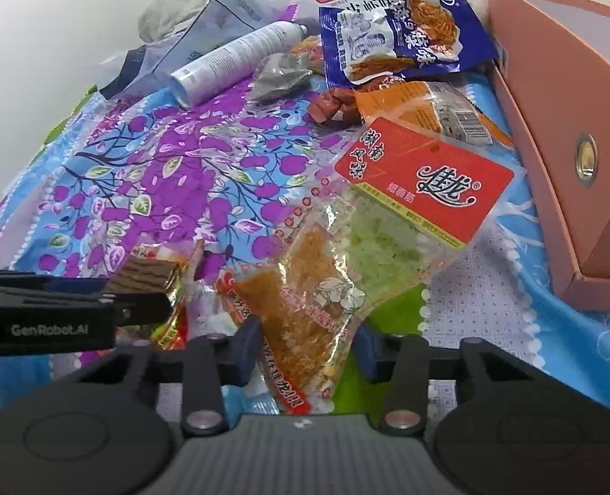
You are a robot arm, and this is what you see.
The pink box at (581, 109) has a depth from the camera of 4.4 inches.
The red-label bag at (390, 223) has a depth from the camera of 5.6 inches.
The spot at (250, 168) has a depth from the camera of 10.2 inches.
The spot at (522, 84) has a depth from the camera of 7.8 inches.
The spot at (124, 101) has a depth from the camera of 17.8 inches.
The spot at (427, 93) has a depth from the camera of 9.2 inches.
